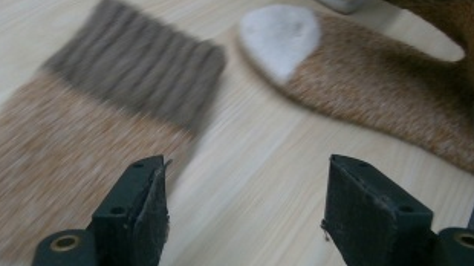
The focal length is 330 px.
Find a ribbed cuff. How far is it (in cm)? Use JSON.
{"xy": [130, 60], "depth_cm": 17.2}
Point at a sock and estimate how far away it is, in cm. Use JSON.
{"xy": [107, 110], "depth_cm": 15.8}
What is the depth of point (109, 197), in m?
0.077
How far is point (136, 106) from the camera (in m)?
0.161
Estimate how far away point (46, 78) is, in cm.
16.0
